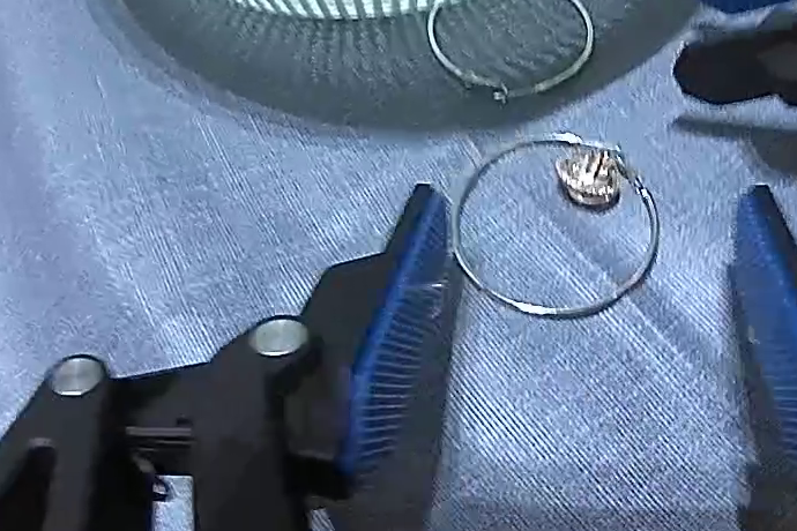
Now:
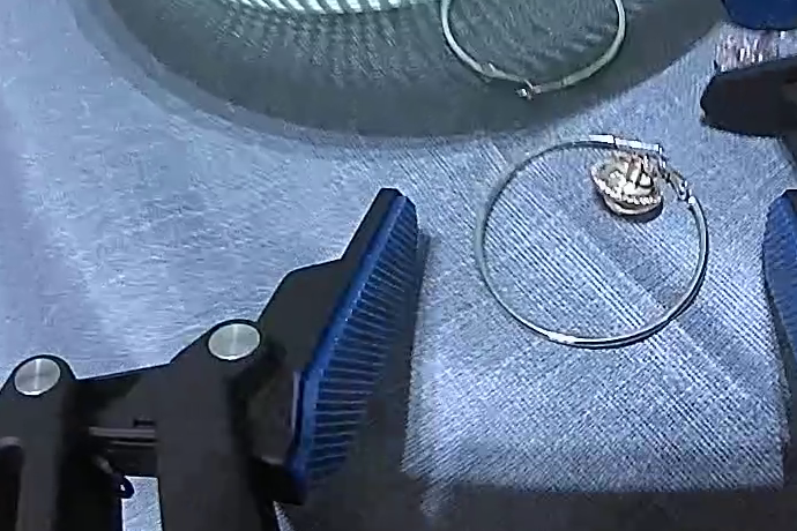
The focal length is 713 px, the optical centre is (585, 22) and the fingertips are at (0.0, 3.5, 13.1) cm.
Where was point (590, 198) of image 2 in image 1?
[555, 189]
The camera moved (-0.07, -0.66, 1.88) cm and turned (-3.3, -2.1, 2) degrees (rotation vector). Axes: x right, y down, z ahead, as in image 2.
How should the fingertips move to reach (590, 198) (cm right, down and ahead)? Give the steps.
Same point in image 1: (555, 189)
Lens distortion: small
Corrected for the turn = (555, 189) rotated by (3.3, 2.1, -2) degrees = (586, 147)
Shift in y = 147 − 198 = -51 px
Pixels from centre = 147 − 22 = 125 px
Depth = (focal length × move down − pixels from centre × move ahead) / shift = (713 × (-0.66) − 125 × 1.88) / (-51) = (-470.58 − 235) / (-51) = -705.58 / (-51) = 13.8 cm
Right of the camera = (x − centre x) × depth / focal length = (590 − 585) × 13.8 / 713 = 0.1 cm
Down from the camera = (y − centre y) × depth / focal length = (198 − 22) × 13.8 / 713 = 3.4 cm
Offset = (right, down, depth) − fingertips = (0.1, 3.4, 13.8) − (0.0, 3.5, 13.1) = (0.1, -0.1, 0.7) cm
Is that point where the fingertips would close? maybe
